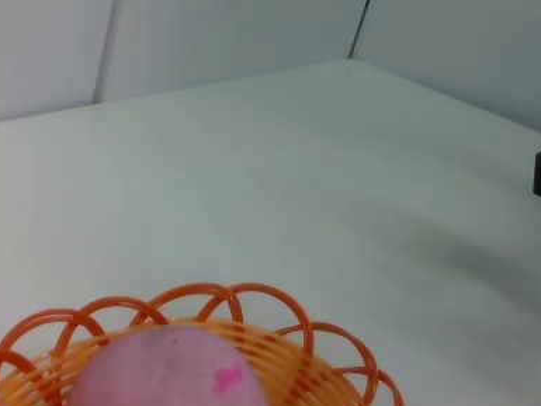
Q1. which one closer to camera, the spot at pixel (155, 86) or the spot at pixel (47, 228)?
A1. spot at pixel (47, 228)

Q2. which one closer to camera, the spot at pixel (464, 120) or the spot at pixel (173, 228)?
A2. spot at pixel (173, 228)

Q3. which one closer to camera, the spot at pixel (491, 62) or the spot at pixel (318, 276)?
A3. spot at pixel (318, 276)

